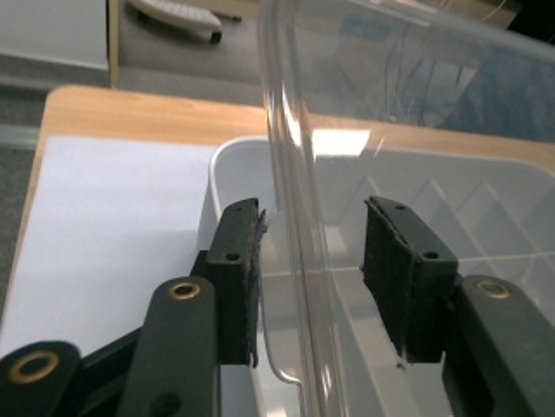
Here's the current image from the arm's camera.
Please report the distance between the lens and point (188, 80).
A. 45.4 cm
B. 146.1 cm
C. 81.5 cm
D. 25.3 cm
B. 146.1 cm
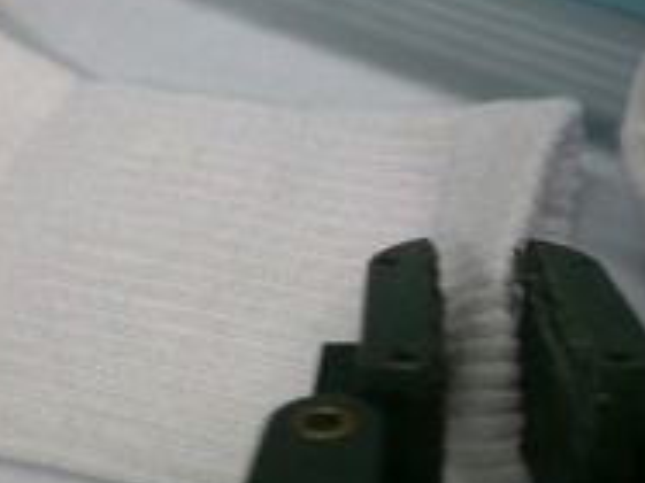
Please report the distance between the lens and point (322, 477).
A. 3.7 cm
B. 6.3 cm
B. 6.3 cm
